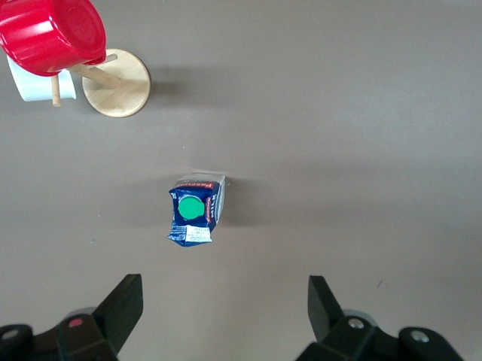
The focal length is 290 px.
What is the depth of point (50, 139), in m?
0.572
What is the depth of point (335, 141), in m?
0.589
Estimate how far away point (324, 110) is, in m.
0.579
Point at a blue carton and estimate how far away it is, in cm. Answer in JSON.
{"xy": [198, 193], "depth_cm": 41.1}
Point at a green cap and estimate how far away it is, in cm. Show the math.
Location: (191, 206)
Endpoints: (179, 212), (202, 202)
Size in pixels = sqrt((202 - 179)^2 + (212 - 202)^2) = 25 px
Physical size ≈ 3.4 cm
Distance from the camera = focal length * physical size / size in pixels = 290 * 3.4 / 25 = 39.4 cm
